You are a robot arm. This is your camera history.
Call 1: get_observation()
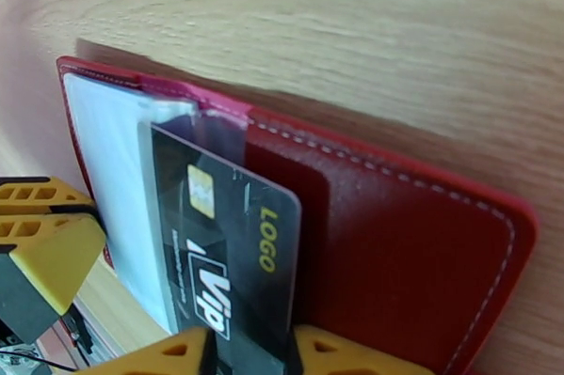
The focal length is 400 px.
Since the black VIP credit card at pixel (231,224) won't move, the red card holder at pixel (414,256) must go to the left in the image to meet it.
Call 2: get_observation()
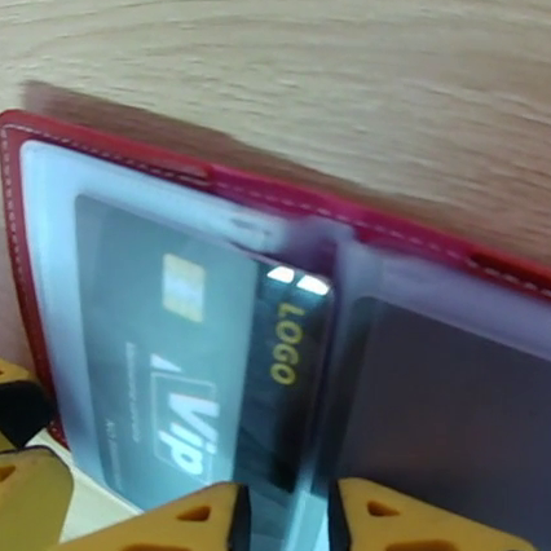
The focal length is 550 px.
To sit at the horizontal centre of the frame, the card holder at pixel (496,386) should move left.
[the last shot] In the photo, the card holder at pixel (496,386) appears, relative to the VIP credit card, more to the right.
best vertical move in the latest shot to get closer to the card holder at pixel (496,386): up
